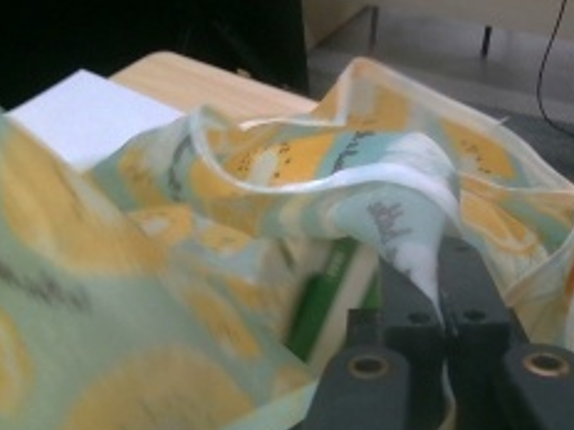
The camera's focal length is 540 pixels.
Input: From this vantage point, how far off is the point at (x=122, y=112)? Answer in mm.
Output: 593
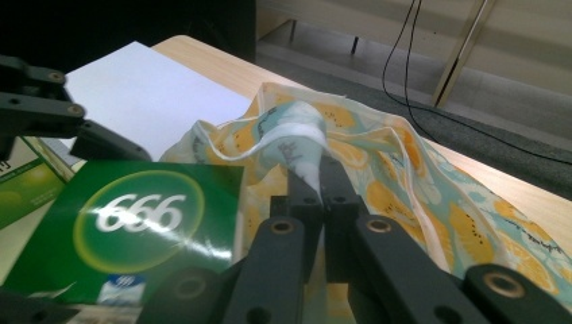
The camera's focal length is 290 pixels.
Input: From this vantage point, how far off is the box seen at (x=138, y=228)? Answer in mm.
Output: 109
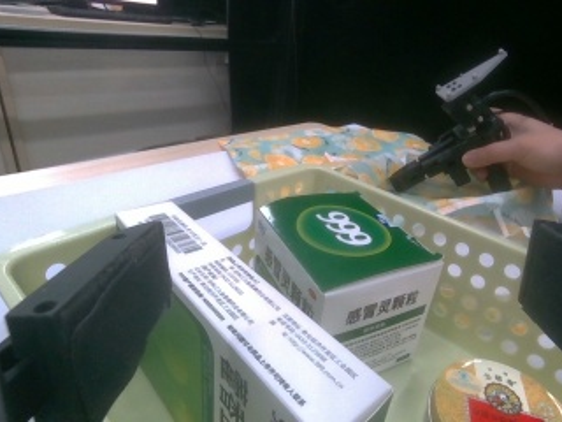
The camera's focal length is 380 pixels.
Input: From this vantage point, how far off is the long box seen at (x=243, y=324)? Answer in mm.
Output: 125
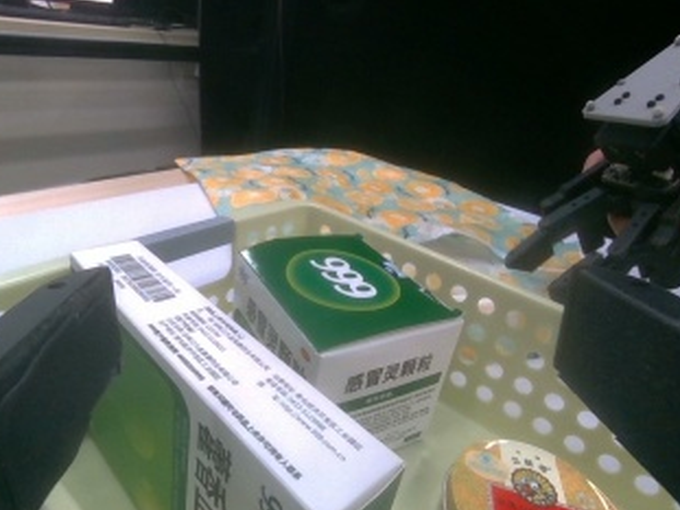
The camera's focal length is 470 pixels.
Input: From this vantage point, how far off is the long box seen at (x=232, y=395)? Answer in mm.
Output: 124
